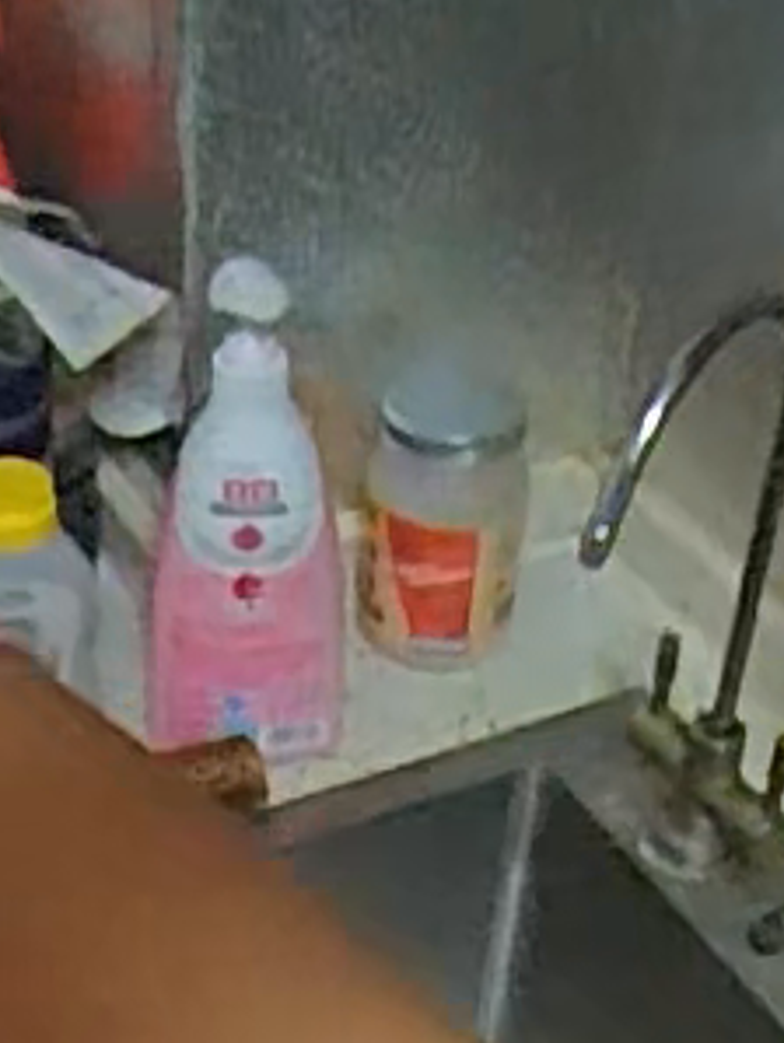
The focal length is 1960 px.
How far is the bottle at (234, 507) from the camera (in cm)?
81.7
